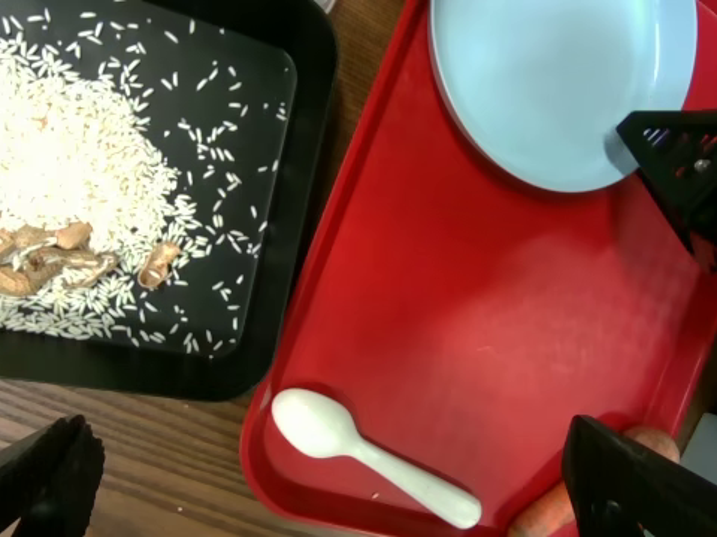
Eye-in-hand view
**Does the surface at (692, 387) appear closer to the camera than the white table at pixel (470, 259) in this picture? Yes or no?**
I can't tell, because I don't see any white table.

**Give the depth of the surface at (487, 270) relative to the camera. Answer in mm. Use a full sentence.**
The image puts the surface at (487, 270) at a depth of 303 millimetres.

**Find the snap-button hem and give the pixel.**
I can't see the snap-button hem here.

